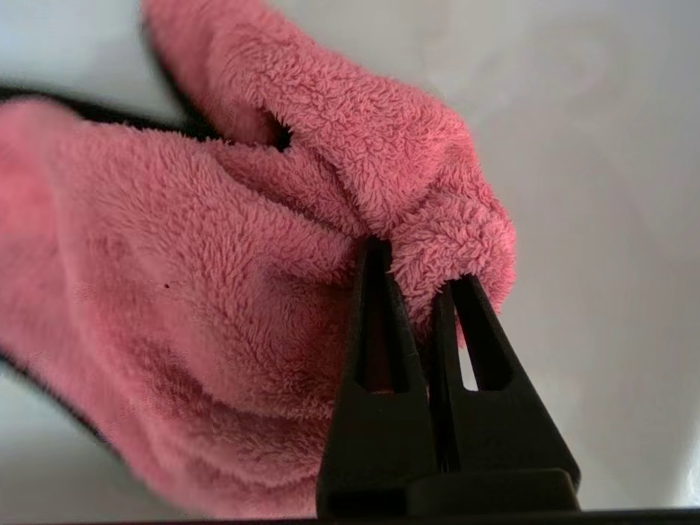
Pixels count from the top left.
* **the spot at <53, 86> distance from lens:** 14.1 cm.
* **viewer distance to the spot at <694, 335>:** 23.6 cm.
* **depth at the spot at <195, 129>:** 15.1 cm.
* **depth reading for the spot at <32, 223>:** 13.7 cm.
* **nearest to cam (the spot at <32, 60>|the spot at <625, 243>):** The spot at <32, 60>.
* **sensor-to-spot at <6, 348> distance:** 14.7 cm.
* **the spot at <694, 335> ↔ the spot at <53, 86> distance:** 29.9 cm.
